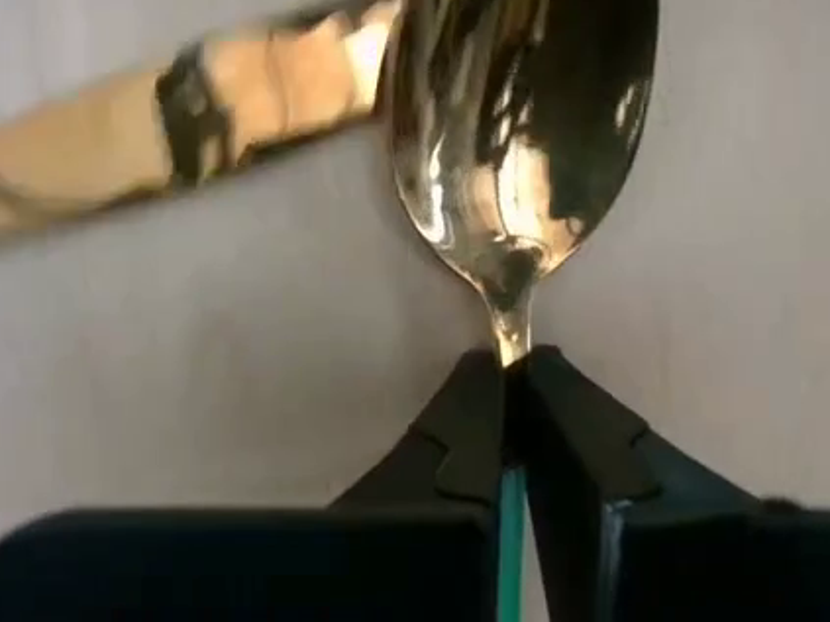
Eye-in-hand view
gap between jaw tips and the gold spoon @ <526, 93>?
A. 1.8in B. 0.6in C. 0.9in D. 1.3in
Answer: A
